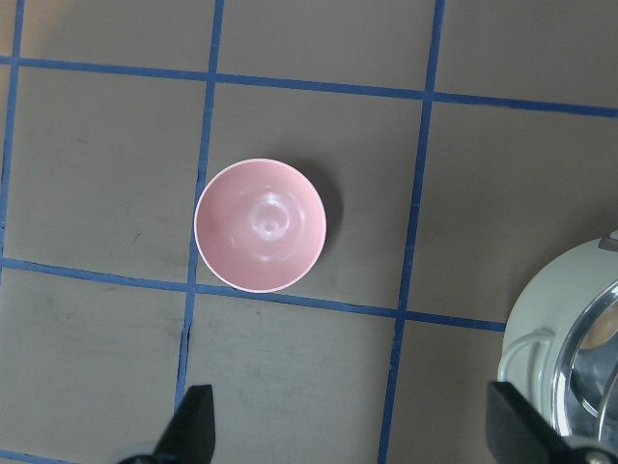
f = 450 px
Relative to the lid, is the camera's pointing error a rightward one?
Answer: no
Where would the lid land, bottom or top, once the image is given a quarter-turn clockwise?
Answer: bottom
